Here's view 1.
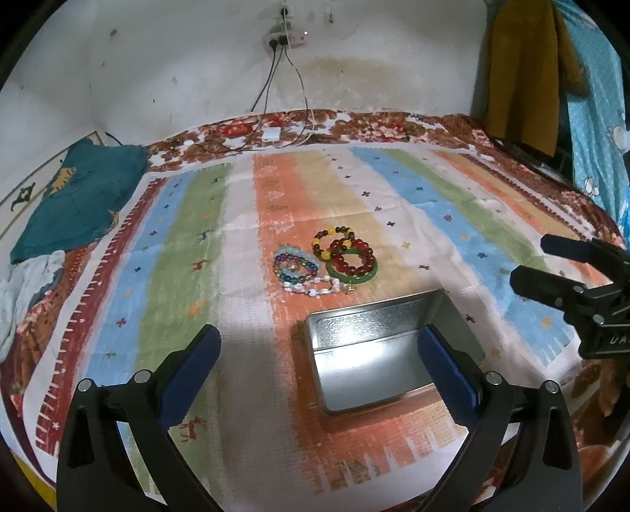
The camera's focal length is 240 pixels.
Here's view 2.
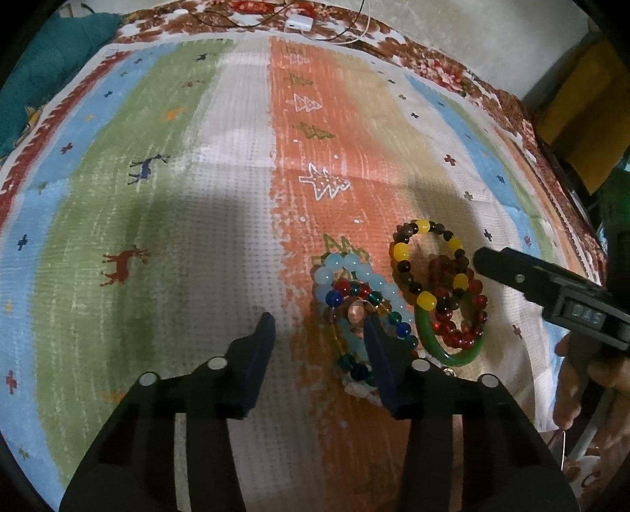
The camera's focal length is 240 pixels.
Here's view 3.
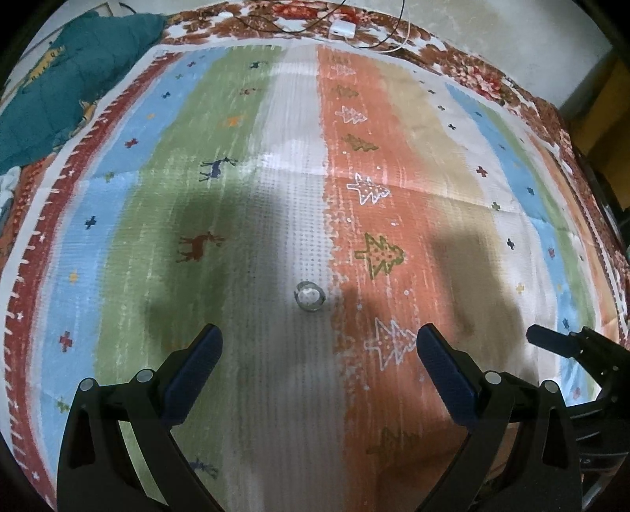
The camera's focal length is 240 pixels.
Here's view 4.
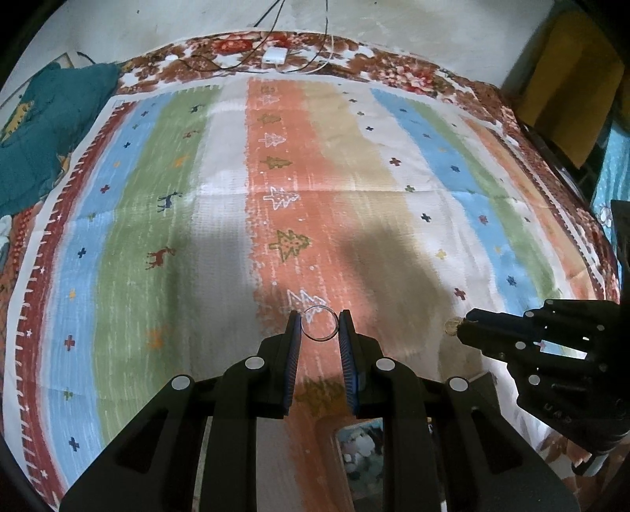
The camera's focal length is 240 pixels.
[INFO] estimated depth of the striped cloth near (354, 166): 33.7 centimeters
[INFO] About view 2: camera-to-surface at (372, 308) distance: 14.7 centimeters
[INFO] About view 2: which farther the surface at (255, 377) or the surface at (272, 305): the surface at (272, 305)
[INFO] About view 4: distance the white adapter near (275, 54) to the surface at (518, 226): 80.4 centimeters
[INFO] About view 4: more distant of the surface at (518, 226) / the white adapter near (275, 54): the white adapter near (275, 54)
